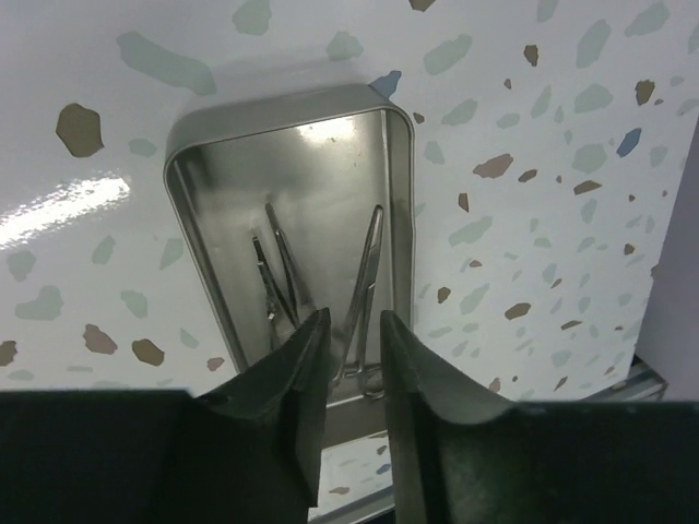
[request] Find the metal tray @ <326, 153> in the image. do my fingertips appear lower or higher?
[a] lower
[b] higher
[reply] [a] lower
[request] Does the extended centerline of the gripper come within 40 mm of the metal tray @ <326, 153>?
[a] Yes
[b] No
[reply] [a] Yes
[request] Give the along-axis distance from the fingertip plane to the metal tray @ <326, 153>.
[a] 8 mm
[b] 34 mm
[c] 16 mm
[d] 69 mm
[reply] [d] 69 mm
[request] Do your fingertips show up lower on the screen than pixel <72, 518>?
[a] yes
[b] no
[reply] [b] no
